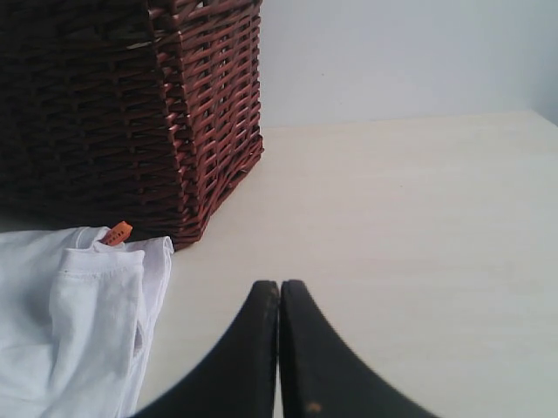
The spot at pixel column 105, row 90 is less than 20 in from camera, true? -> Yes.
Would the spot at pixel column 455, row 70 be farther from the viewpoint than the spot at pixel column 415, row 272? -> Yes.
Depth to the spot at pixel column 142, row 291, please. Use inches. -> 14.7 in.
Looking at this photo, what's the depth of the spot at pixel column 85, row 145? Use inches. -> 15.0 in.
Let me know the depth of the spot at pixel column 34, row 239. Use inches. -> 15.8 in.
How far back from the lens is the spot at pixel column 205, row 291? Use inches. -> 15.0 in.
